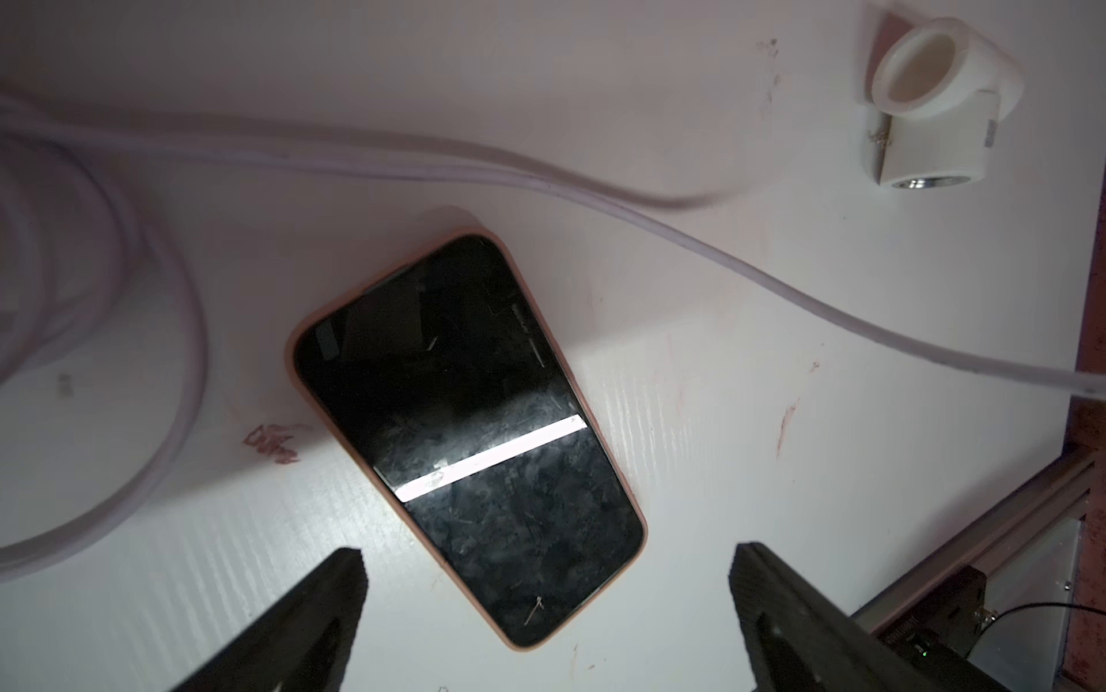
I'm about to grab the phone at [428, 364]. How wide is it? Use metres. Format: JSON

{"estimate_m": 0.073}

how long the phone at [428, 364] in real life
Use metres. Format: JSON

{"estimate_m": 0.146}

